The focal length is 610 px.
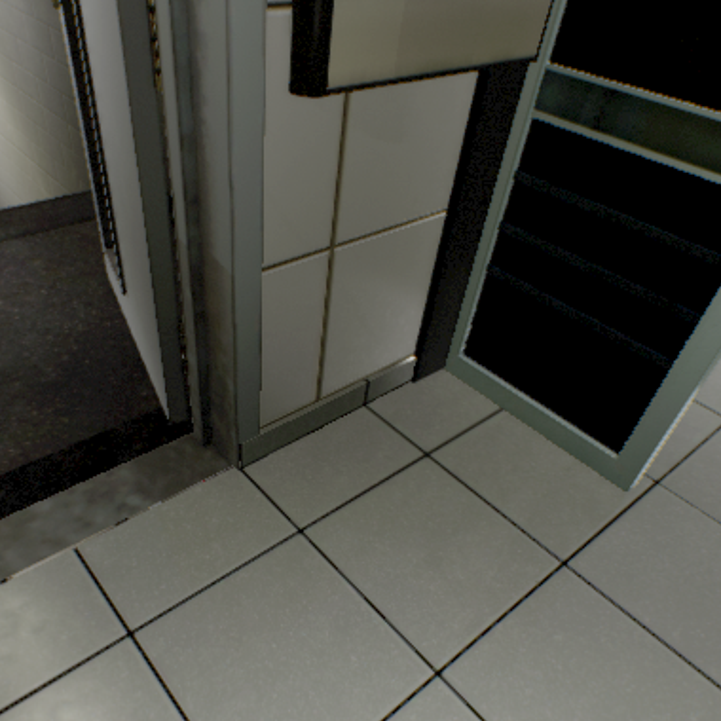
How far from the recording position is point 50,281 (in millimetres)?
2419

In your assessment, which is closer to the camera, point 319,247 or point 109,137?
point 319,247

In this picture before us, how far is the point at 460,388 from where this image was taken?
2178 mm

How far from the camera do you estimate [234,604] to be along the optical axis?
4.51 ft

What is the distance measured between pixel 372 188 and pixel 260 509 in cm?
88

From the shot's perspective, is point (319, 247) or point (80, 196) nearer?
point (319, 247)

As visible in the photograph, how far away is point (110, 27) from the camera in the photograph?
1311 millimetres

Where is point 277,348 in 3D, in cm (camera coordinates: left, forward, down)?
(22, 161, -2)

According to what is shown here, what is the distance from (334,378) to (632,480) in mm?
931

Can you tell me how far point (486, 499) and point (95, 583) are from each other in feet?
3.58

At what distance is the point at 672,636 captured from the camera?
147cm

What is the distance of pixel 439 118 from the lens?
1618 millimetres

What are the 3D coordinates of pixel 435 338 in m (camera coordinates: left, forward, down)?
(-0.24, 2.11, -0.06)

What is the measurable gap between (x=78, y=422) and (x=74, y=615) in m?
0.68

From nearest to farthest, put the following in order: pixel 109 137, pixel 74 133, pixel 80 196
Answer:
pixel 109 137 → pixel 80 196 → pixel 74 133

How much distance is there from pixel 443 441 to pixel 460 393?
263 mm

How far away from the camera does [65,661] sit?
3.95 feet

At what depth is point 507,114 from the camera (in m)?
1.76

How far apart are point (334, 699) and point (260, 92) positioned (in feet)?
4.04

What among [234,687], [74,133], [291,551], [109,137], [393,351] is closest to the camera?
[234,687]

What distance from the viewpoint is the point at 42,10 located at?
356cm

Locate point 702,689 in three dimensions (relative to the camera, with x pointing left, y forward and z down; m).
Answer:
(-0.78, 1.37, 0.76)

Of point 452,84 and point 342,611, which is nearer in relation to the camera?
point 342,611
